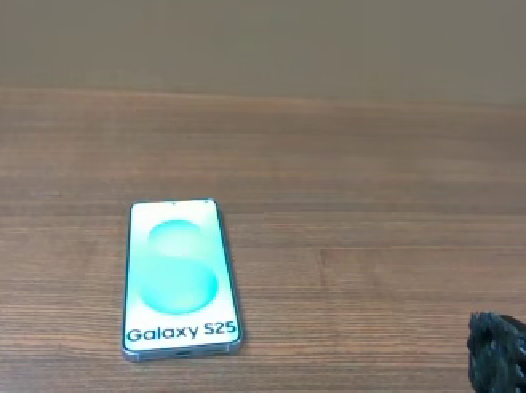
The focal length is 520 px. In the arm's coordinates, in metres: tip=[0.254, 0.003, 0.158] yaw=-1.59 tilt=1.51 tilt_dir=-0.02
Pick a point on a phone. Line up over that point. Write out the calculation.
Phone: at (179, 323)
Where the gripper would land: below the picture
Error right in the picture ≈ -0.027 m
Error up in the picture ≈ 0.152 m
Picture right, in the arm's axes = (cos(yaw), sin(yaw)) = (cos(-1.59), sin(-1.59)) = (-0.019, -1.000)
Picture up, in the arm's axes = (-sin(yaw), cos(yaw)) = (1.000, -0.019)
Move = error right × picture right + error up × picture up = -0.027 × (-0.019, -1.000) + 0.152 × (1.000, -0.019) = (0.153, 0.024) m
Goal = tip + move = (0.254, 0.003) + (0.153, 0.024) = (0.407, 0.027) m
Distance to move = √(0.153² + 0.024²) = 0.155 m
Already lined up (within 0.02 m)? 0.155 ≥ 0.02, so no
